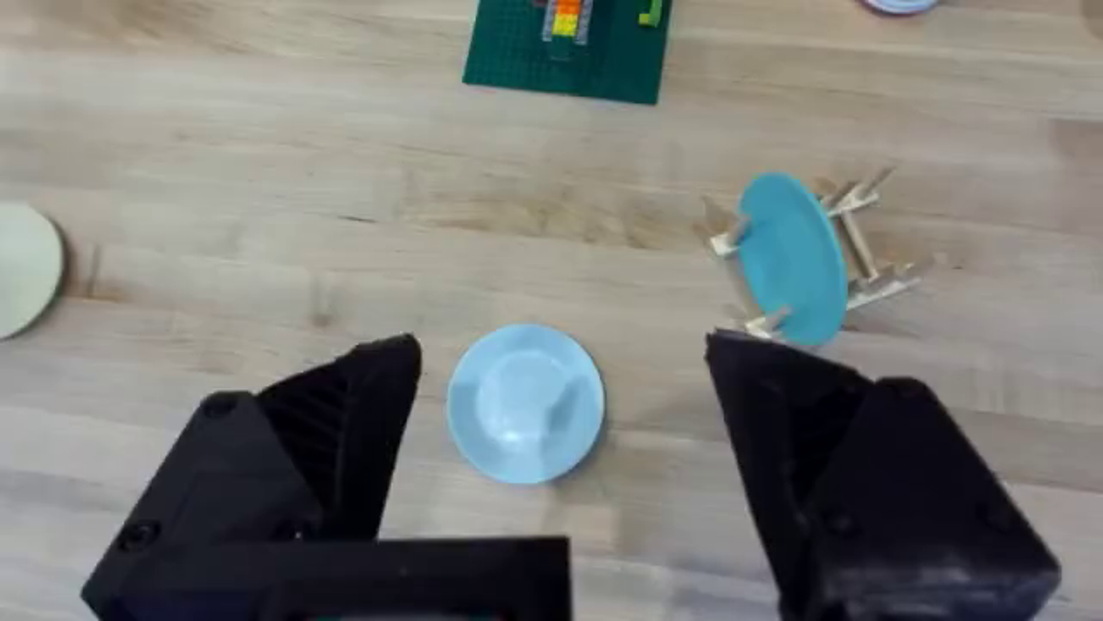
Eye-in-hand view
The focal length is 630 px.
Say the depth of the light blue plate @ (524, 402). 45.8 cm.
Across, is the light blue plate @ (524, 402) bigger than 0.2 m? No.
